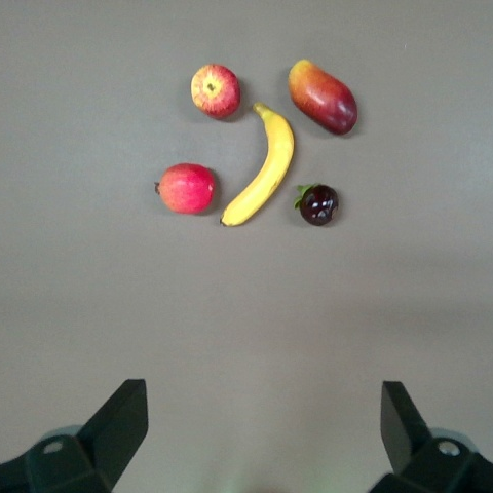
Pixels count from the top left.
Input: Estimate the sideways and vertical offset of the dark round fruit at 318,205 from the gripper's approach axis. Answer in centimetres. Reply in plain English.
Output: The in-plane displacement from the gripper axis to the dark round fruit at 318,205 amounts to 5.3cm to the right and 9.0cm up.
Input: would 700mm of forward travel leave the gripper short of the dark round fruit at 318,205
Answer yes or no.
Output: No
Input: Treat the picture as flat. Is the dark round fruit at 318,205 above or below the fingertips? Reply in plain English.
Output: In the picture, the dark round fruit at 318,205 is above the fingertips.
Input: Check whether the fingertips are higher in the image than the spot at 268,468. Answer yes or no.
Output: Yes.
